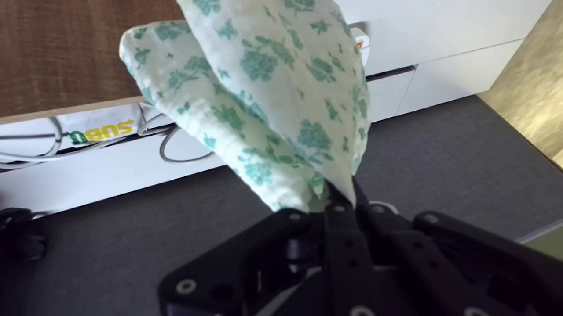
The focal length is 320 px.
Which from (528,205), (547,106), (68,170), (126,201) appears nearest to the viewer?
(68,170)

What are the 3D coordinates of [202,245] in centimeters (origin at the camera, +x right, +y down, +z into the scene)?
(-17.5, 19.0, 70.7)

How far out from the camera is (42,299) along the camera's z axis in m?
0.637

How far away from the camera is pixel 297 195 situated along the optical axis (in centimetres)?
14.9

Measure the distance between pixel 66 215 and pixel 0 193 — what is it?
13.6 cm

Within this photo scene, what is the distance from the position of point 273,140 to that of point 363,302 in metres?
0.095

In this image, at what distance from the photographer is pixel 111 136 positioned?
580mm

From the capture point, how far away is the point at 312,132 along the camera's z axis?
0.147 metres

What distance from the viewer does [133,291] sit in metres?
0.652

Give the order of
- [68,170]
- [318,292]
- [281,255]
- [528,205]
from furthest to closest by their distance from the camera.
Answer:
[528,205], [68,170], [281,255], [318,292]

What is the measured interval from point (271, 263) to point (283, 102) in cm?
7.1

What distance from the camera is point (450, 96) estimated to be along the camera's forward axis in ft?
3.118

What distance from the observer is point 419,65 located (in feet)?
2.551

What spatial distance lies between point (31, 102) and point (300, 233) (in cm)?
23.1

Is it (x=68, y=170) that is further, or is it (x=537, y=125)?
(x=537, y=125)

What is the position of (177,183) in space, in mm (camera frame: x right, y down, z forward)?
(-255, 60, 777)

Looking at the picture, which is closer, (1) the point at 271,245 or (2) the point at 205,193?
(1) the point at 271,245

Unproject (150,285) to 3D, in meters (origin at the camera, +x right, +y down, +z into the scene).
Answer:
(-0.270, 0.259, 0.658)

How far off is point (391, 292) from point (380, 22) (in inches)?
24.99

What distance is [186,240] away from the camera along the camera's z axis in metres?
0.710

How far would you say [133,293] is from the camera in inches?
25.57

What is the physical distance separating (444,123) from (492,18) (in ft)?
0.951
